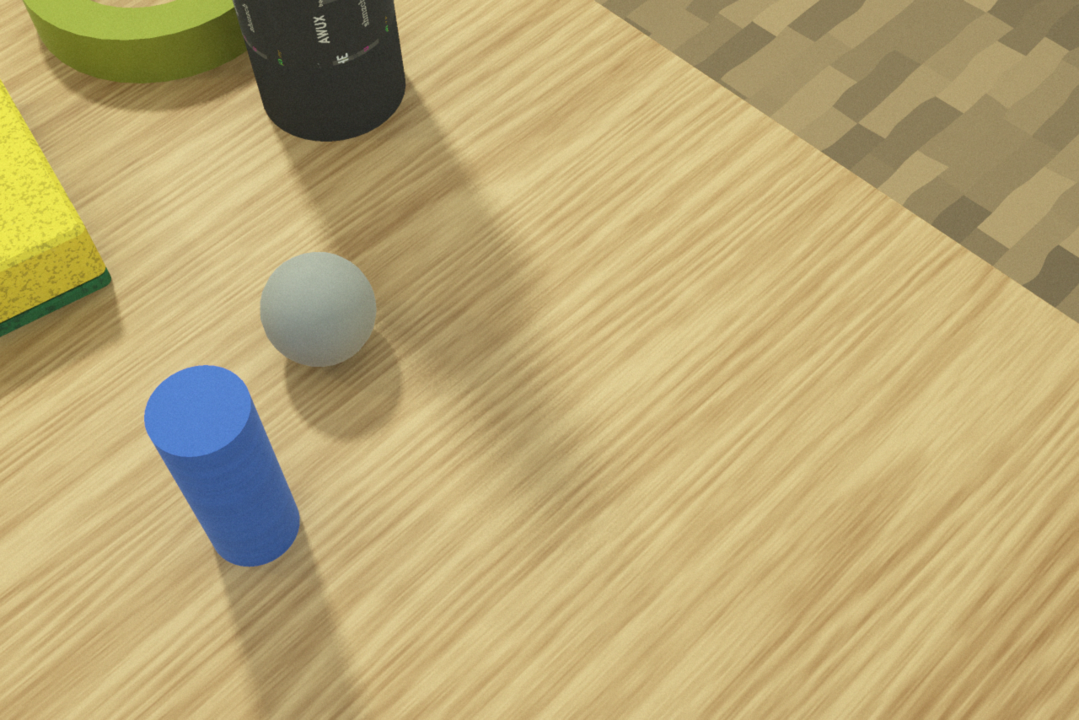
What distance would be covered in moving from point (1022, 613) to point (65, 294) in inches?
13.64

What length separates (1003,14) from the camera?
5.745ft

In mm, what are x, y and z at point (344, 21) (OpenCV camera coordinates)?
(-71, -123, 449)

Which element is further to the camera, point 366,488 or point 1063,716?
point 366,488

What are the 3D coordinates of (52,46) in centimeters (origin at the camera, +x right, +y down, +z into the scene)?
(-20.5, -13.2, 51.9)

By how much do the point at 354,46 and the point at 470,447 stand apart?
15.9cm

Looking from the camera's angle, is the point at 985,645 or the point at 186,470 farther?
the point at 985,645

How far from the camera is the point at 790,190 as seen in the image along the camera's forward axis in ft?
1.569

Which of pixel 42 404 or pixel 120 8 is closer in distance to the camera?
pixel 42 404

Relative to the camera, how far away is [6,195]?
0.440 m

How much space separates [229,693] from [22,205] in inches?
7.52

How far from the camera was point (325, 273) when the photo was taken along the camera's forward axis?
0.412 metres

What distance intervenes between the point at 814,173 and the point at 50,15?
0.316 meters

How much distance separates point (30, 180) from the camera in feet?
1.455

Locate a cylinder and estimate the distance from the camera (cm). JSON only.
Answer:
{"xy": [223, 463], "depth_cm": 34.1}

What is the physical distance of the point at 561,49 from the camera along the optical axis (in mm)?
522

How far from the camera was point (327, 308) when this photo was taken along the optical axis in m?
0.408

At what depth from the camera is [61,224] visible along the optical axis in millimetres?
432
